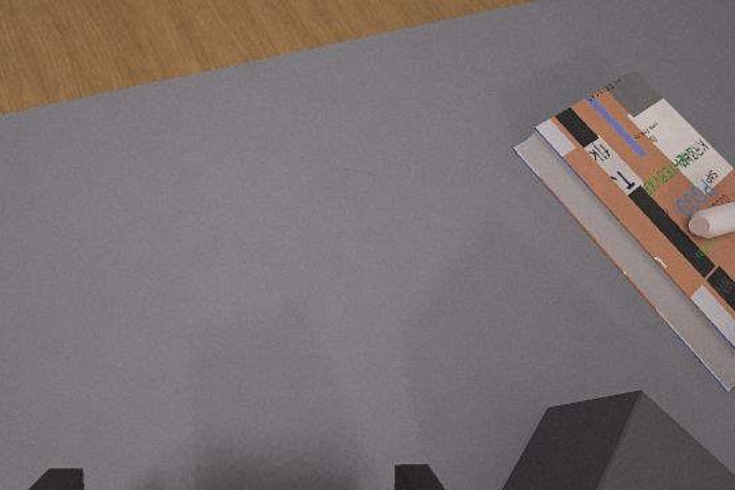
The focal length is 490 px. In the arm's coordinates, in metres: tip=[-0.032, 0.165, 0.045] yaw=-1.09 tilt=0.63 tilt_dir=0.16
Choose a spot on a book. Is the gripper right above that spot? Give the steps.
Book: pixel (648, 207)
Where the gripper would land if lowered straight down: (204, 485)
Offset right in the image: about 0.255 m
Offset up in the image: about 0.148 m
Image right, in the arm's axes = (cos(yaw), sin(yaw)) = (cos(-1.09), sin(-1.09)) = (0.462, -0.887)
Image up, in the arm's axes = (-sin(yaw), cos(yaw)) = (0.887, 0.462)
Move = offset right * image right + offset up * image up = 0.255 * (0.462, -0.887) + 0.148 * (0.887, 0.462) = (0.249, -0.158) m
New position = tip + move = (-0.032, 0.165) + (0.249, -0.158) = (0.217, 0.007) m
Distance to move = sqrt(0.249^2 + (-0.158)^2) = 0.295 m
Lined up (within 0.02 m)? 0.295 >= 0.02, so no
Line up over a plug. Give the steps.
Plug: pixel (713, 221)
Where the gripper would land if lowered straight down: (204, 485)
Offset right in the image: about 0.280 m
Offset up in the image: about 0.133 m
Image right, in the arm's axes = (cos(yaw), sin(yaw)) = (cos(-1.09), sin(-1.09)) = (0.462, -0.887)
Image up, in the arm's axes = (-sin(yaw), cos(yaw)) = (0.887, 0.462)
Move = offset right * image right + offset up * image up = 0.280 * (0.462, -0.887) + 0.133 * (0.887, 0.462) = (0.247, -0.187) m
New position = tip + move = (-0.032, 0.165) + (0.247, -0.187) = (0.215, -0.022) m
Distance to move = sqrt(0.247^2 + (-0.187)^2) = 0.310 m
Lined up to begin with (within 0.02 m)? 0.310 >= 0.02, so no
